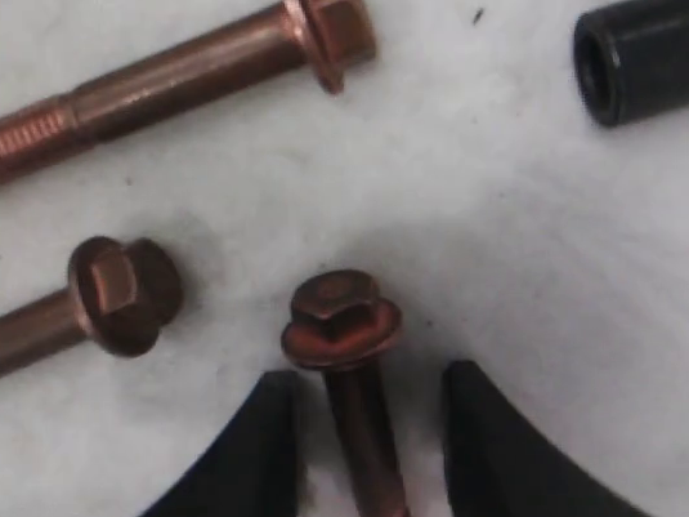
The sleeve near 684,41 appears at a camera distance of 84 mm.
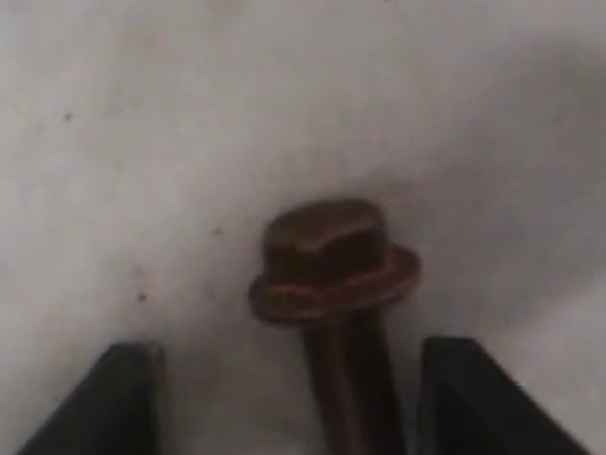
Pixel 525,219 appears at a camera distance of 129 mm.
